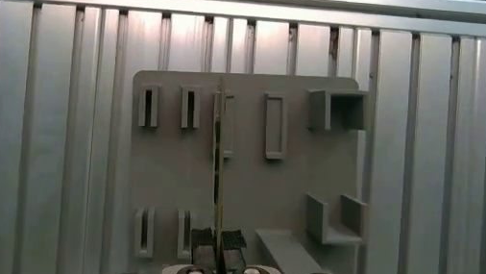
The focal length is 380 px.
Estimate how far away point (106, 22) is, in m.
0.351
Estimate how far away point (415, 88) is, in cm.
36.1
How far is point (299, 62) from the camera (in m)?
0.355
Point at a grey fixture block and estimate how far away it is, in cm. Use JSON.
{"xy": [350, 109], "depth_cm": 33.3}
